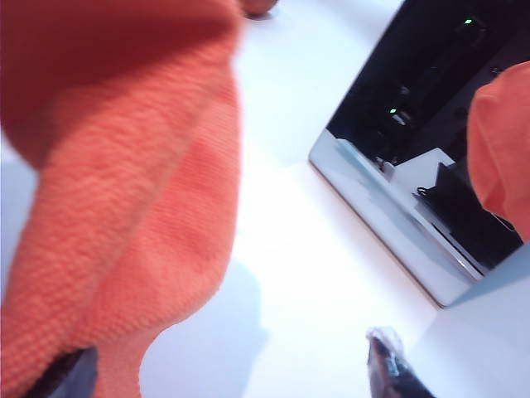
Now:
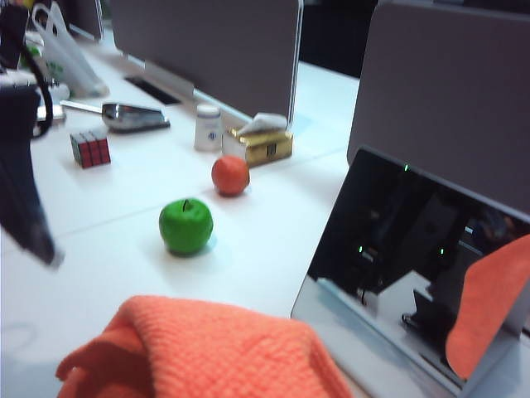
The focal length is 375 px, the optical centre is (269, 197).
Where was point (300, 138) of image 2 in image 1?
out of view
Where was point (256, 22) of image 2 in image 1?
out of view
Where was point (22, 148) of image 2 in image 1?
moved
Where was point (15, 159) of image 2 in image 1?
moved
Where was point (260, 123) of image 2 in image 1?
out of view
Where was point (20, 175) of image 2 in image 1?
moved
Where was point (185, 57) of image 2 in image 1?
out of view
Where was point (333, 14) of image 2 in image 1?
out of view
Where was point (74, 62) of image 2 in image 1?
out of view
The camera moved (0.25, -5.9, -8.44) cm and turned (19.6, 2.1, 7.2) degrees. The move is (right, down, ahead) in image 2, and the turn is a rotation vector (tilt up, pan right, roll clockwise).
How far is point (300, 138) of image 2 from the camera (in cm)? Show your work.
Match in image 1: out of view, so can't triangulate
Depth by eye ~ 101.7 cm
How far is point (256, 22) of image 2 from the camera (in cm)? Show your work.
Match in image 1: out of view, so can't triangulate
Depth by eye ~ 92.2 cm
